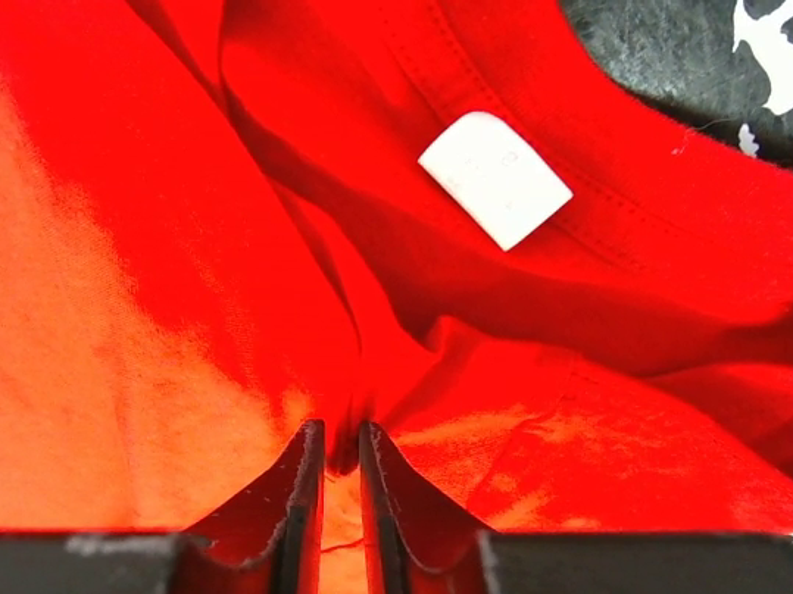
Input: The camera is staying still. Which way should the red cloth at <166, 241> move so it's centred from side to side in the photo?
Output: Right.
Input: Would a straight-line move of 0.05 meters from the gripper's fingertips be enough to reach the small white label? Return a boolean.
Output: False
